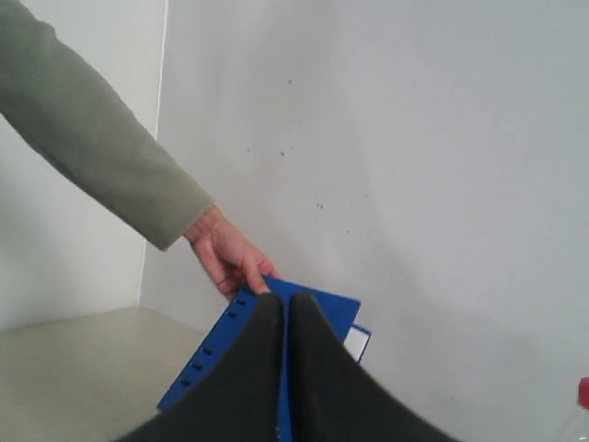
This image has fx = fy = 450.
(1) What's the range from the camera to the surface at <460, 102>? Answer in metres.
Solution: 0.703 metres.
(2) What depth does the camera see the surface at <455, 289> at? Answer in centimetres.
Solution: 70.4 centimetres.
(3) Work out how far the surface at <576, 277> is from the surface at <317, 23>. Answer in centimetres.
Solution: 61.0 centimetres.
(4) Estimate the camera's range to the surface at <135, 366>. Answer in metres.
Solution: 0.839 metres.
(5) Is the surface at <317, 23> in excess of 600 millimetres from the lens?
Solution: Yes.
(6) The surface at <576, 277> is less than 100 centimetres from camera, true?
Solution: Yes.
